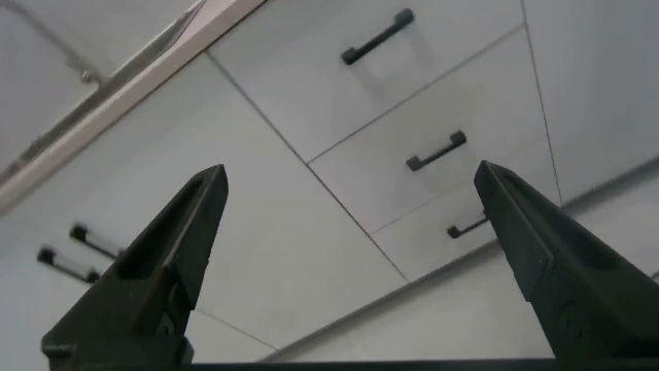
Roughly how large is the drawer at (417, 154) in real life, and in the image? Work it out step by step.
True size ≈ 36.4 cm
Edges: (342, 201), (535, 81)
Size in pixels = sqrt((535 - 342)^2 + (201 - 81)^2) = 227 px
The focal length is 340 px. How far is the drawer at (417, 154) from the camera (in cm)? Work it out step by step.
Depth = focal length * true size / size in pixels = 340 * 36.4 / 227 = 54.5 cm
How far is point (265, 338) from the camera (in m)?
0.81
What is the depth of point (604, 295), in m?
0.07
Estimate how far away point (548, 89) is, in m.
0.53
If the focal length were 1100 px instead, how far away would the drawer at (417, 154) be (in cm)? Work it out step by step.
Depth = focal length * true size / size in pixels = 1100 * 36.4 / 227 = 176.4 cm
